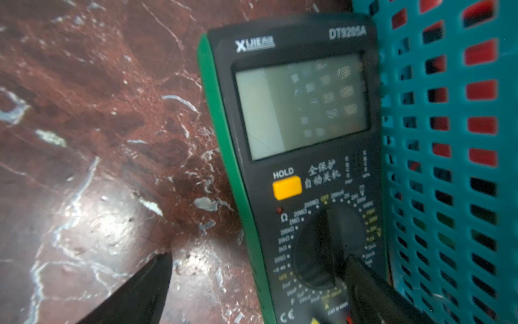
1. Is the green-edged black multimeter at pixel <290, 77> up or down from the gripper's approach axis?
up
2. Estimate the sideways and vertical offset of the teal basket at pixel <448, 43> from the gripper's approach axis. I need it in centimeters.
right 6.6 centimeters / up 9.3 centimeters
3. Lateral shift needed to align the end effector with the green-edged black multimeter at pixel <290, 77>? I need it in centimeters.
right 1.5 centimeters
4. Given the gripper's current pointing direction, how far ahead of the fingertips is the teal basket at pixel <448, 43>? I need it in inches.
0.4 inches
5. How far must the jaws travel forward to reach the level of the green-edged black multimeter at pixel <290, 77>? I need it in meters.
0.022 meters
